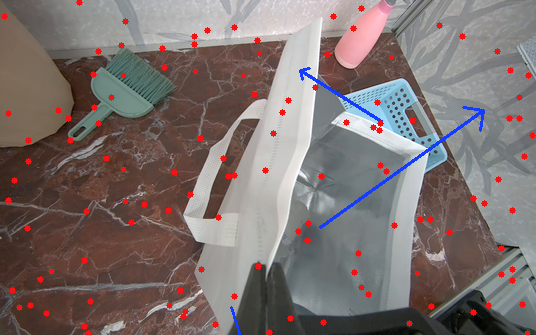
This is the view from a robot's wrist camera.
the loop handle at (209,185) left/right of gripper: Left
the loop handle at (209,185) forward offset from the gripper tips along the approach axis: 0.254m
